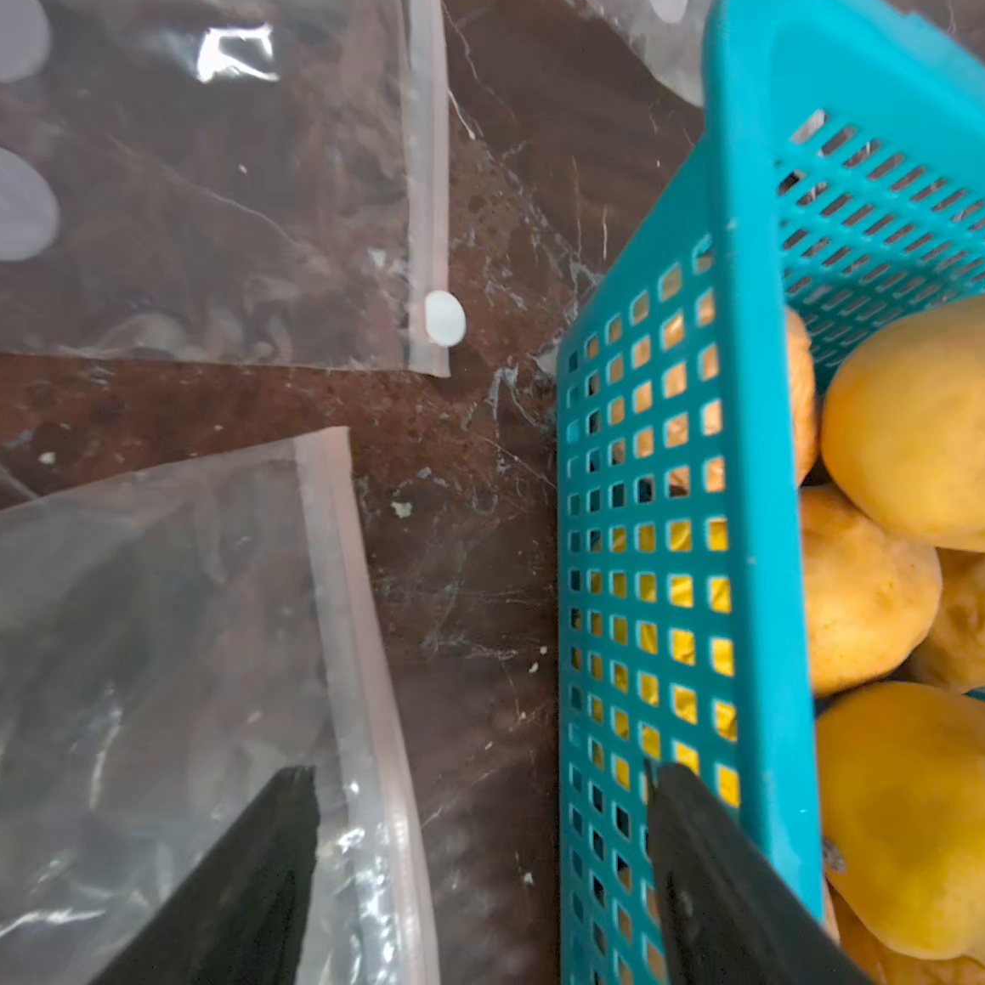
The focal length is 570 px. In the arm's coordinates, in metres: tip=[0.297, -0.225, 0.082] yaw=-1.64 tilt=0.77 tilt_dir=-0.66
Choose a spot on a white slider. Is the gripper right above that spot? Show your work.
White slider: at (444, 319)
Where the gripper would land: (375, 716)
Offset right in the image: about 0.022 m
Offset up in the image: about 0.105 m
Image right, in the arm's axes = (cos(yaw), sin(yaw)) = (cos(-1.64), sin(-1.64)) = (-0.069, -0.998)
Image up, in the arm's axes = (-sin(yaw), cos(yaw)) = (0.998, -0.069)
Move = offset right * image right + offset up * image up = 0.022 * (-0.069, -0.998) + 0.105 * (0.998, -0.069) = (0.103, -0.029) m
New position = tip + move = (0.297, -0.225) + (0.103, -0.029) = (0.400, -0.254) m
Length of the move = sqrt(0.103^2 + (-0.029)^2) = 0.107 m
Lined up (within 0.02 m)? 0.107 >= 0.02, so no
